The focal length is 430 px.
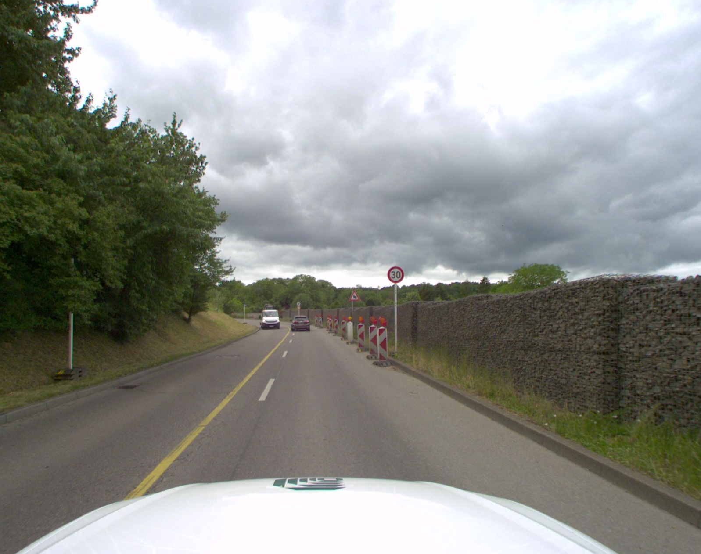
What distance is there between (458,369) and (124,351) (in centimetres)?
1137

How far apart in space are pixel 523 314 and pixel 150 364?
35.3 ft

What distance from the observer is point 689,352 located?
4978 millimetres

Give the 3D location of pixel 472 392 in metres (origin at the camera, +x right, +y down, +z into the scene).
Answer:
(2.19, 2.11, 8.01)

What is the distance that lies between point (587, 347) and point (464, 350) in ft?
14.9

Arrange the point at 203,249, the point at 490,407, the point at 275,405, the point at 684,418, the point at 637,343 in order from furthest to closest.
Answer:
the point at 203,249 → the point at 275,405 → the point at 490,407 → the point at 637,343 → the point at 684,418

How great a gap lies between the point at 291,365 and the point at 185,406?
22.4 ft

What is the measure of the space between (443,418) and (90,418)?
5.58m

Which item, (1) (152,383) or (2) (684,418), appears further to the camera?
(1) (152,383)

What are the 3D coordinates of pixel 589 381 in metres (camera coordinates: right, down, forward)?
(3.25, 1.45, 6.21)

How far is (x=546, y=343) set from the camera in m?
7.32

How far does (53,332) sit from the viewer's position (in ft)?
38.1

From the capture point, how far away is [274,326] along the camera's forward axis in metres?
47.1

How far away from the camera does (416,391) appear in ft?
29.2

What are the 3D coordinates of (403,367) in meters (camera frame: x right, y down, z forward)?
(1.46, 2.61, 12.37)

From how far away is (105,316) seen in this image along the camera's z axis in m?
12.7

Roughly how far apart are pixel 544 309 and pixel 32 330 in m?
11.7

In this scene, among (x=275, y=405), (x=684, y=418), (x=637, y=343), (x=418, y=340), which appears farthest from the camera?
(x=418, y=340)

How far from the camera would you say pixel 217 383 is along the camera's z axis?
32.3ft

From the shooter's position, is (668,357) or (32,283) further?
(32,283)

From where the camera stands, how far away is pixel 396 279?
15.3 metres

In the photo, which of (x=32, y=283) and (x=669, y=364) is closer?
(x=669, y=364)

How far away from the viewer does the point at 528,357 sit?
7838 millimetres
